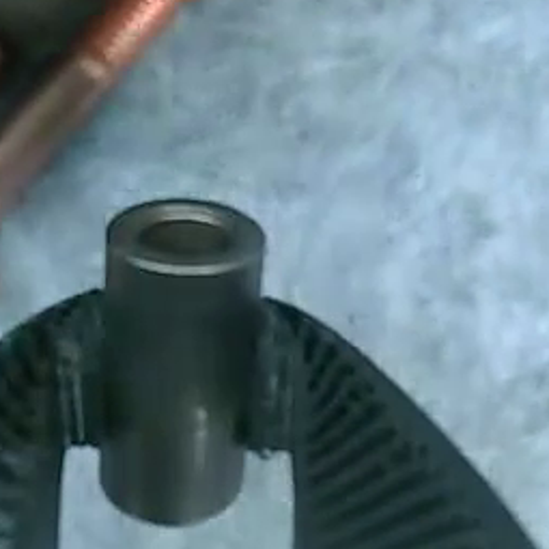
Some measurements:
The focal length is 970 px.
Hey, how wide's the black sleeve located at column 177, row 358?
20 mm

How long is the black sleeve located at column 177, row 358 physically?
A) 40 mm
B) 78 mm
A

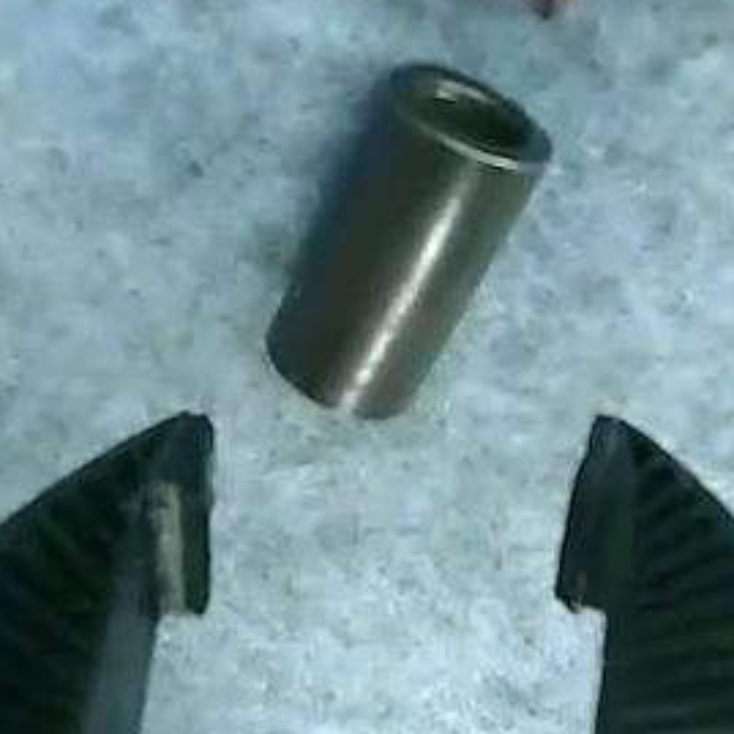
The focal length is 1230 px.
Hey, how wide's the loose sleeve located at column 410, row 241?
19 mm

How long is the loose sleeve located at column 410, row 241 physically?
A) 22 mm
B) 40 mm
C) 7 mm
D) 12 mm
B

